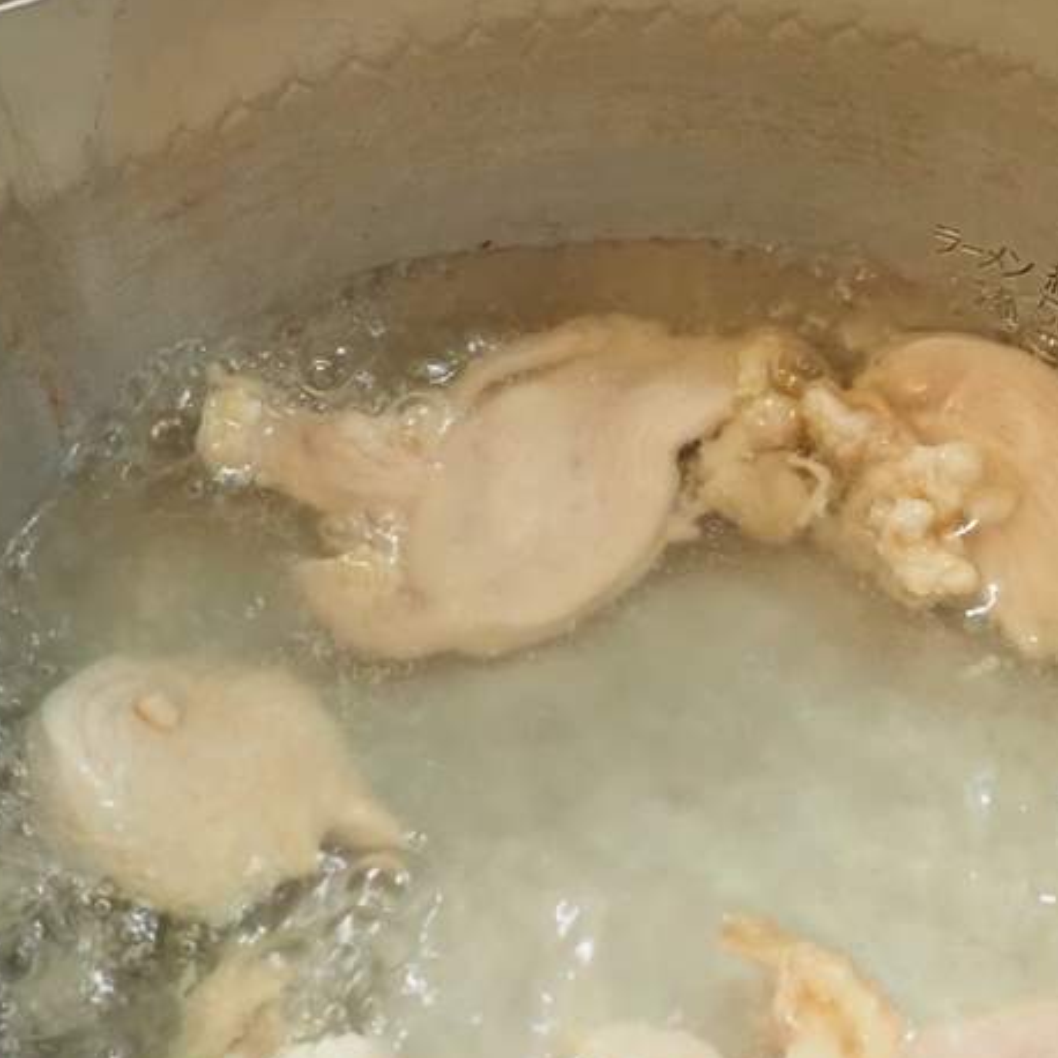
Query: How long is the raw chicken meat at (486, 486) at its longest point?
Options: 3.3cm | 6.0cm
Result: 6.0cm
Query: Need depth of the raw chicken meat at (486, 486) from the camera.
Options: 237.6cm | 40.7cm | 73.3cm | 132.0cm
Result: 40.7cm
